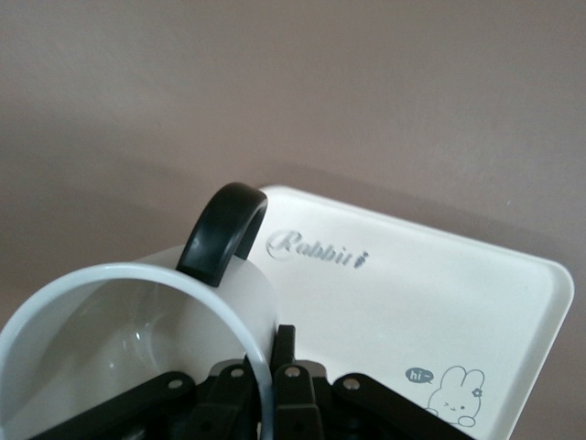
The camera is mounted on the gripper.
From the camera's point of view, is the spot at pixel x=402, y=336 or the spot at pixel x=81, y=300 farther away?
spot at pixel x=402, y=336
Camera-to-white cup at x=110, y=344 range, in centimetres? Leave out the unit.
17.6
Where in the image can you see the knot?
Not in this picture.
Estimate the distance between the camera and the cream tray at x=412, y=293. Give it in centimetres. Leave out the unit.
31.9
